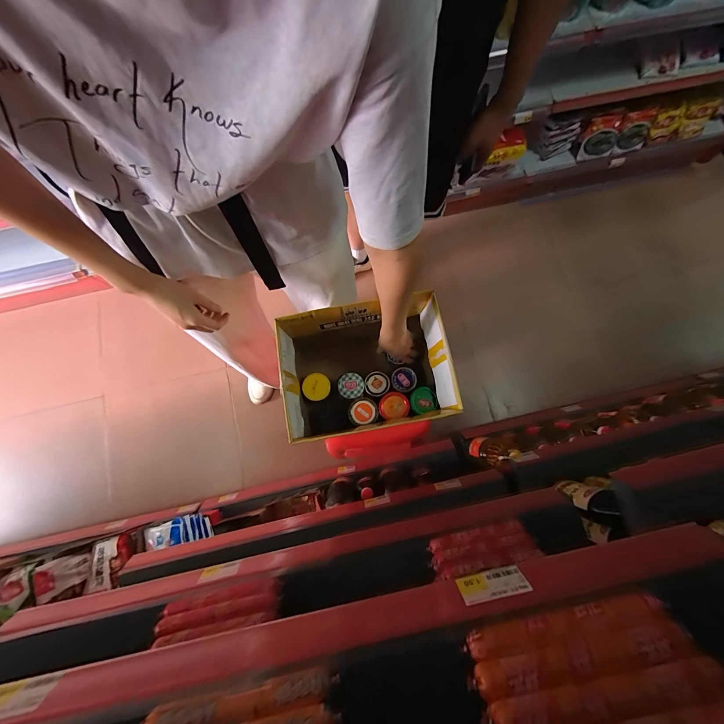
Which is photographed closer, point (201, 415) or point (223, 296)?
point (223, 296)

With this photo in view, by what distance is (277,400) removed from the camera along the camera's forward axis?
4.097 ft

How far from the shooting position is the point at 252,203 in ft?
1.384

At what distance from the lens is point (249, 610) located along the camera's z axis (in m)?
0.426

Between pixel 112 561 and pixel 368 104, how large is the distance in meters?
1.279

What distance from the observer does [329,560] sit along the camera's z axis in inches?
25.85

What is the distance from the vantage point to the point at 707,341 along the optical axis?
1.314m

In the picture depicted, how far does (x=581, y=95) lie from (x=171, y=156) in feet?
4.616

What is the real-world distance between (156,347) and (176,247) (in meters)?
1.042

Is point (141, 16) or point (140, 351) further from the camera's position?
point (140, 351)

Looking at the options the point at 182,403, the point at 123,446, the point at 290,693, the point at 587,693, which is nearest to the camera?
the point at 587,693

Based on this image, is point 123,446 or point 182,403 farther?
point 182,403

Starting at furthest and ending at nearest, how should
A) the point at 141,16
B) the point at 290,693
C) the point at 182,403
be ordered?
the point at 182,403
the point at 290,693
the point at 141,16

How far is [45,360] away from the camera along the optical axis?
167.0 cm

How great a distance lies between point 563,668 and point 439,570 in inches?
8.50

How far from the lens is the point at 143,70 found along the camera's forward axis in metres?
0.206

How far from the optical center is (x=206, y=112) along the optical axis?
24.2 cm

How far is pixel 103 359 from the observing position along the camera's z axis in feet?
4.187

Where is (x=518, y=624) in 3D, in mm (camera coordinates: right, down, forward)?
(123, 206, 250)

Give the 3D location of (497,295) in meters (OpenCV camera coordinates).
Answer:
(0.692, -0.342, 1.619)

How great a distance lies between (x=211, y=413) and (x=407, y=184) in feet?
4.199

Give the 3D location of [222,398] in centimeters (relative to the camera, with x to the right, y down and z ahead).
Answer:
(-58.6, 15.5, 133.5)

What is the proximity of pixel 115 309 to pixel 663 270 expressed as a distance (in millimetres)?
2394
